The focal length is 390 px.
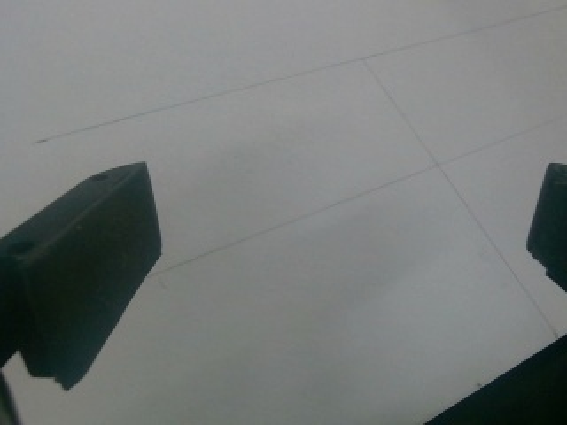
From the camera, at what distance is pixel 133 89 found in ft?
0.76

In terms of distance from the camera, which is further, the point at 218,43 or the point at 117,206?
the point at 218,43

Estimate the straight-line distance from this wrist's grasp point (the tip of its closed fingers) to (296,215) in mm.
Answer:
92

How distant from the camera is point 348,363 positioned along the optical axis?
0.545 ft

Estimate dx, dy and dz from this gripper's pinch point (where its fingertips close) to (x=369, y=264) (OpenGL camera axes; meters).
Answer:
(0.028, -0.031, -0.081)

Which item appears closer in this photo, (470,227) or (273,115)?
(470,227)

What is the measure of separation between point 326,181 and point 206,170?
64mm

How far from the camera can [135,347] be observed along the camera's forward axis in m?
0.17

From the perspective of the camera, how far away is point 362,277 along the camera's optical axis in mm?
185

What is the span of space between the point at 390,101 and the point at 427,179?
5.9cm

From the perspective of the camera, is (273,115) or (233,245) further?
(273,115)

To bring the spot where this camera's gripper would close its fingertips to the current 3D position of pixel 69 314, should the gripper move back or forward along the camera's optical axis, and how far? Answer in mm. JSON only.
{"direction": "back", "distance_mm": 41}

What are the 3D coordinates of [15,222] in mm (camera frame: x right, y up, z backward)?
(-122, -4, -187)

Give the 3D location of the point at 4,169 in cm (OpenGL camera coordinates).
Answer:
(-13.6, 2.1, -20.0)

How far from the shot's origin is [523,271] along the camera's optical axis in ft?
0.63

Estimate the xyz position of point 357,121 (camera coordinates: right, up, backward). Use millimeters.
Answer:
(45, 55, -230)

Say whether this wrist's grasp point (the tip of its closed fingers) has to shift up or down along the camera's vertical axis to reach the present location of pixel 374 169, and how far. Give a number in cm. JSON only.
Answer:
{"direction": "up", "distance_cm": 2.0}

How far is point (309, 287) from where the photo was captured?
181 millimetres

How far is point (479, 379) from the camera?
16.6 centimetres

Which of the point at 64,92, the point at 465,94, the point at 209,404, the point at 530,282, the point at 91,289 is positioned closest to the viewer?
the point at 91,289

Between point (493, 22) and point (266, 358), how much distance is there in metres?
0.29

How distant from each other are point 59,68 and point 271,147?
13.2cm

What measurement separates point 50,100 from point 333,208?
0.546ft

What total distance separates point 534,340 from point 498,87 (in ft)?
0.56

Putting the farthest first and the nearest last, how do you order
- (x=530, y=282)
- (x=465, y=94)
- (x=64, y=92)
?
(x=465, y=94)
(x=64, y=92)
(x=530, y=282)

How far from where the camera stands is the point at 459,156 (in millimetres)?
223

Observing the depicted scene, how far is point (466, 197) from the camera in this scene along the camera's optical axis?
0.688 ft
